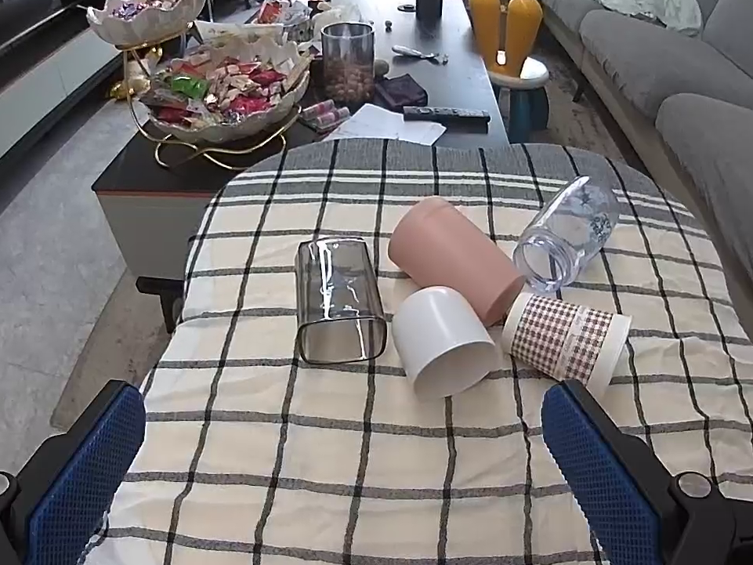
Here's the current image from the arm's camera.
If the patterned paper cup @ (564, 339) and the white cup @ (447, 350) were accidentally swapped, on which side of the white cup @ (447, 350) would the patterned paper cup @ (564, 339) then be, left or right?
Left
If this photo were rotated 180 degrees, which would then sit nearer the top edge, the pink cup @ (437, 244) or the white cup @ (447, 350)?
The white cup
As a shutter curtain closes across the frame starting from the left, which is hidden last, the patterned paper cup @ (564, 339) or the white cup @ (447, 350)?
The patterned paper cup
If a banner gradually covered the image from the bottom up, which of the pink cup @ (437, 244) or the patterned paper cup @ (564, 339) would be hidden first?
The patterned paper cup
